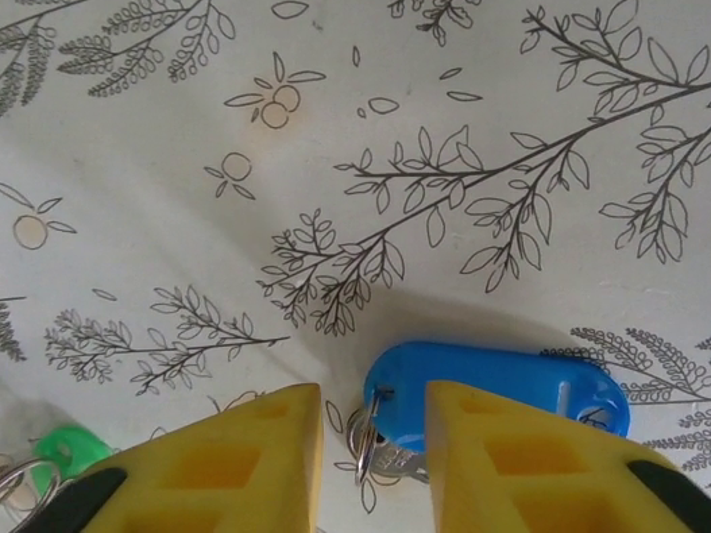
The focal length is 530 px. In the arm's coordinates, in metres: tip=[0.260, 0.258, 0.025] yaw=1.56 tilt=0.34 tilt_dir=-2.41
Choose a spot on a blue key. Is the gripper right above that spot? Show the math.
Blue key: at (512, 382)
Going straight down, the gripper lands at: (385, 382)
Gap right in the image ≈ 0.024 m
Gap up in the image ≈ 0.002 m
Image right, in the arm's axes = (cos(yaw), sin(yaw)) = (cos(1.56), sin(1.56)) = (0.011, 1.000)
Image up, in the arm's axes = (-sin(yaw), cos(yaw)) = (-1.000, 0.011)
Move = gap right × image right + gap up × image up = 0.024 × (0.011, 1.000) + 0.002 × (-1.000, 0.011) = (-0.002, 0.024) m
New position = tip + move = (0.260, 0.258) + (-0.002, 0.024) = (0.258, 0.282) m
Distance to move = √((-0.002)² + 0.024²) = 0.024 m
Lined up (within 0.02 m)? 0.024 ≥ 0.02, so no
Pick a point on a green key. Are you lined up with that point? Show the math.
Green key: at (69, 447)
Going straight down, the gripper lands at: (385, 382)
Gap right in the image ≈ -0.078 m
Gap up in the image ≈ -0.025 m
Image right, in the arm's axes = (cos(yaw), sin(yaw)) = (cos(1.56), sin(1.56)) = (0.011, 1.000)
Image up, in the arm's axes = (-sin(yaw), cos(yaw)) = (-1.000, 0.011)
Move = gap right × image right + gap up × image up = -0.078 × (0.011, 1.000) + (-0.025) × (-1.000, 0.011) = (0.024, -0.078) m
New position = tip + move = (0.260, 0.258) + (0.024, -0.078) = (0.284, 0.180) m
Distance to move = √(0.024² + (-0.078)²) = 0.082 m
Lined up (within 0.02 m)? 0.082 ≥ 0.02, so no
